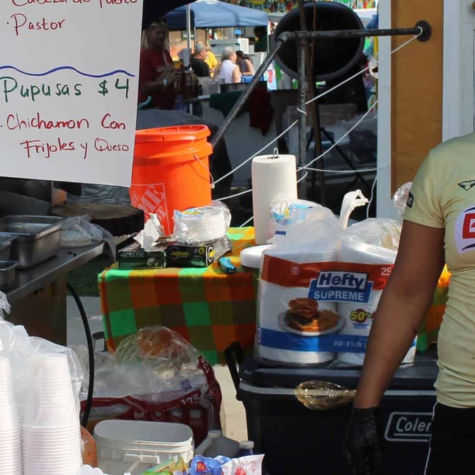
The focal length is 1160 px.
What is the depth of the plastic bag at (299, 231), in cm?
327.9
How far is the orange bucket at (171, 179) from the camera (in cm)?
430.5
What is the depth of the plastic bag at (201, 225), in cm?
408.6
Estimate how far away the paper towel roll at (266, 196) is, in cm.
398.6
